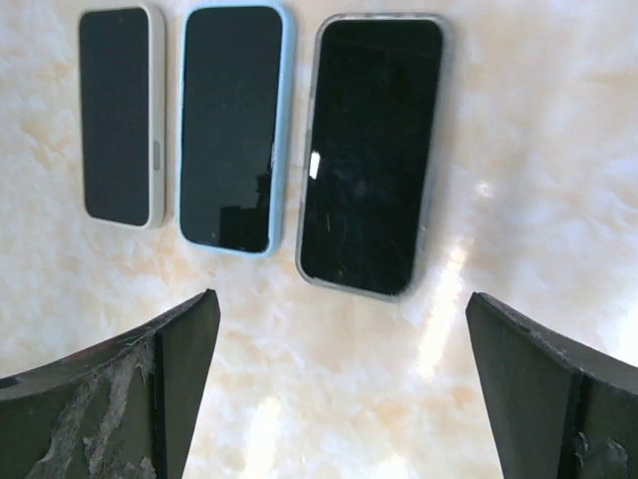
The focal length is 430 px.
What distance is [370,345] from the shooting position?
0.262 meters

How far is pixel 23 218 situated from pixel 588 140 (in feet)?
1.442

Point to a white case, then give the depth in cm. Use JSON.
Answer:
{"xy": [116, 115], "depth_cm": 31.3}

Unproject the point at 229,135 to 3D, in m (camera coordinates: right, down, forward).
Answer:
(-0.055, -0.064, 0.272)

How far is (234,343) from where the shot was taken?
12.24 inches

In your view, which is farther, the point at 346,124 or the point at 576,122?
the point at 346,124

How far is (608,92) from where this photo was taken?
18.8 centimetres

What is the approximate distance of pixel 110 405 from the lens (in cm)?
8.3

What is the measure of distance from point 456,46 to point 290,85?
98mm

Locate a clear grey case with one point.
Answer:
(371,150)

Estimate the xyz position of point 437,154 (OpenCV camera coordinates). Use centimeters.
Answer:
(6.4, -4.6, 22.8)

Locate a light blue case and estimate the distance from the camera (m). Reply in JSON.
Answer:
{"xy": [230, 125], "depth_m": 0.271}

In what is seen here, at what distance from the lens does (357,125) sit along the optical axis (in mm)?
236

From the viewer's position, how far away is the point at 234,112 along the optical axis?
26.8 cm

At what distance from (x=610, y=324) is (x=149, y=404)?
20.9cm

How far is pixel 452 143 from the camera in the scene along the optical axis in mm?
224

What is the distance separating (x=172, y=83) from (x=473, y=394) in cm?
27.8

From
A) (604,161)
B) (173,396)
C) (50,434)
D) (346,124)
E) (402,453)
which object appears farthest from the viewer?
(402,453)

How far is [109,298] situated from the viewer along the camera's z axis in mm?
364

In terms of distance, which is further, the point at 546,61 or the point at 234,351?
the point at 234,351
